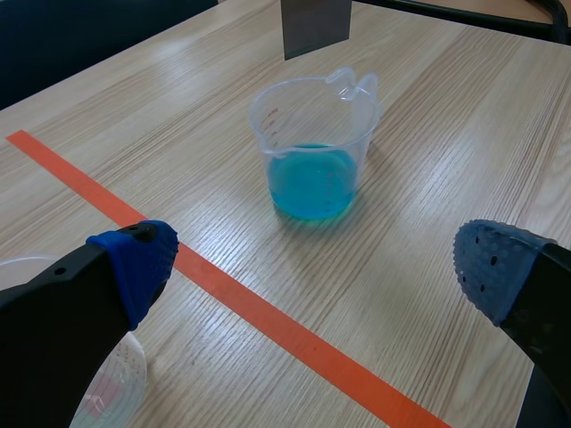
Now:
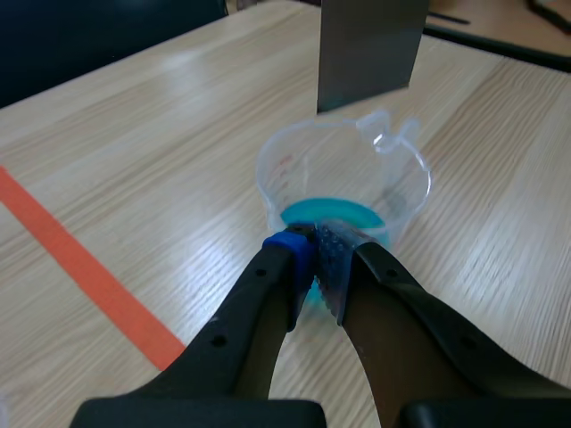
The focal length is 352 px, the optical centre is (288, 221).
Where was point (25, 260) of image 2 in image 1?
[71, 209]
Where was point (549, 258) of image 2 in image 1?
[489, 182]
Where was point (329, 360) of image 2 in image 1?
[314, 261]
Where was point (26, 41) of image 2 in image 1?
[45, 36]
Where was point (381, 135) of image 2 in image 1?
[346, 87]
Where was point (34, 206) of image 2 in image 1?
[71, 169]
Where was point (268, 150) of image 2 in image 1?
[259, 103]
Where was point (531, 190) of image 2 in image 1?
[480, 133]
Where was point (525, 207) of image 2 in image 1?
[474, 146]
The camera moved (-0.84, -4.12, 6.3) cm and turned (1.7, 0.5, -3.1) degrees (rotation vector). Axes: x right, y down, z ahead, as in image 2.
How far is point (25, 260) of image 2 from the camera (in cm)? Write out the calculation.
Match in image 1: (71, 209)
Lens distortion: small
Without the rotation = (71, 209) rotated by (-1.7, -0.5, 3.1) degrees = (68, 208)
Shift in y = 208 - 260 = -52 px
Pixels from centre = 208 - 221 = -13 px
Depth = (focal length · move down - pixels from centre · move ahead) / shift = (352 · (-4.12) - (-13) · 6.3) / (-52) = (-1450.24 - (-81.9)) / (-52) = -1368.34 / (-52) = 26.3 cm
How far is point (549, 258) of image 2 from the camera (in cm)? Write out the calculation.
Match in image 1: (489, 182)
Lens distortion: small
Without the rotation = (489, 182) rotated by (-1.7, -0.5, 3.1) degrees = (486, 203)
Shift in x = 486 - 549 = -63 px
Pixels from centre = 486 - 288 = 198 px
Depth = (focal length · move right - pixels from centre · move ahead) / shift = (352 · (-0.84) - 198 · 6.3) / (-63) = (-295.68 - 1247.4) / (-63) = -1543.08 / (-63) = 24.5 cm
